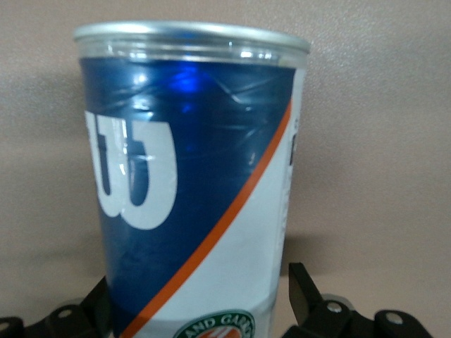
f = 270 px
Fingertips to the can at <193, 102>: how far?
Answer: 120mm.
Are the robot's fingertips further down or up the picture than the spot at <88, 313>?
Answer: Up.
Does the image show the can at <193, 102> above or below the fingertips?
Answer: Above.
